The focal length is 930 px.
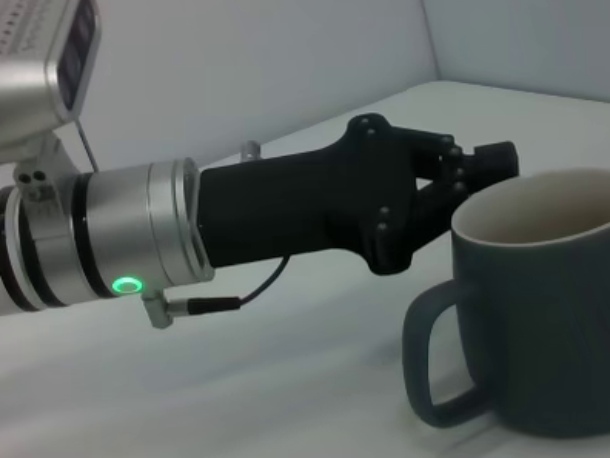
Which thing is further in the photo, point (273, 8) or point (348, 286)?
point (273, 8)

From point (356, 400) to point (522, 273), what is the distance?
12.8 centimetres

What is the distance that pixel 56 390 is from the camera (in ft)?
1.79

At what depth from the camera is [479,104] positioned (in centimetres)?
87.5

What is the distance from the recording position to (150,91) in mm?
906

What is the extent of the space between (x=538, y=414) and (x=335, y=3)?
2.145 feet

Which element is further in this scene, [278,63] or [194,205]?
[278,63]

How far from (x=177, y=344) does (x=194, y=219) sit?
153 millimetres

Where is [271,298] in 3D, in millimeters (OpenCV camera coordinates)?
(-21, 43, 581)

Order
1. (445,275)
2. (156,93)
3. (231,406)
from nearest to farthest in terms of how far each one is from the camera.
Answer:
(231,406) < (445,275) < (156,93)

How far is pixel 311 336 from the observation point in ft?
1.70

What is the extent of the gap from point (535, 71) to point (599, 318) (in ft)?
1.74

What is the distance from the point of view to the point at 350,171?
42.0 centimetres

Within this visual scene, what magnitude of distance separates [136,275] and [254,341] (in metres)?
0.12

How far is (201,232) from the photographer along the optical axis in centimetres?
42.4

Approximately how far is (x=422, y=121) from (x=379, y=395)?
472mm

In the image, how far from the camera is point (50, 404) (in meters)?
0.53

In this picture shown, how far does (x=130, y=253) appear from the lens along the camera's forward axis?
1.384 feet

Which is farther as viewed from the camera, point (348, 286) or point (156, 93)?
point (156, 93)

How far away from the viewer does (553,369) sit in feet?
1.18

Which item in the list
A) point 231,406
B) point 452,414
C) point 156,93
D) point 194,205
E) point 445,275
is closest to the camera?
point 452,414

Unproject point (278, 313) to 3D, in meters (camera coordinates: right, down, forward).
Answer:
(-0.016, 0.051, 0.559)

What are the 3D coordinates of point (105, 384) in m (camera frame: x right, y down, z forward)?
(-0.111, 0.087, 0.533)
